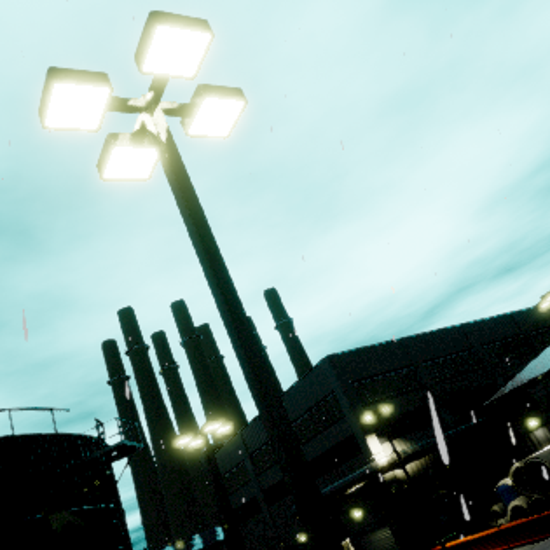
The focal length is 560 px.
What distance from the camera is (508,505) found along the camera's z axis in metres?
37.9

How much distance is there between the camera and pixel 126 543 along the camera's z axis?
78.5ft

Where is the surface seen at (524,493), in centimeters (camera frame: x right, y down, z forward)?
(1491, 1289, 3488)

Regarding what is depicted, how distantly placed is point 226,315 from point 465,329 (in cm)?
4924

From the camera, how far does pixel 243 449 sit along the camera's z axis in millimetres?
52973

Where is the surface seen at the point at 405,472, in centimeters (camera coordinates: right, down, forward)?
(837, 1251, 3722)

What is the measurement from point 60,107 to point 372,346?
40945mm

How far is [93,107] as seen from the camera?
6.13 m

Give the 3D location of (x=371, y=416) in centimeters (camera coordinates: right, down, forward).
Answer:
(651, 949, 3925)

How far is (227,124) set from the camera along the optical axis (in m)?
7.29

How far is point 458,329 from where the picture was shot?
51116 millimetres

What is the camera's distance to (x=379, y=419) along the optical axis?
3864 cm

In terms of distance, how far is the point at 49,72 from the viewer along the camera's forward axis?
5670 millimetres

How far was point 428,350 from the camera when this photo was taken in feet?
157
